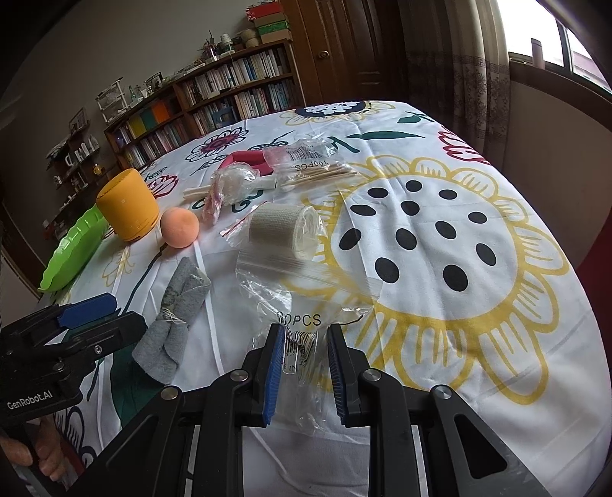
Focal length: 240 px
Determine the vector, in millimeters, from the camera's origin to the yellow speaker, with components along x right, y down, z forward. [-213, -81, 208]
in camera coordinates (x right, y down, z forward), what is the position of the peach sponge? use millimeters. [-117, -40, 190]
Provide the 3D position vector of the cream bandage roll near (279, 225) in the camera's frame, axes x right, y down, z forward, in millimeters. [-18, -27, 144]
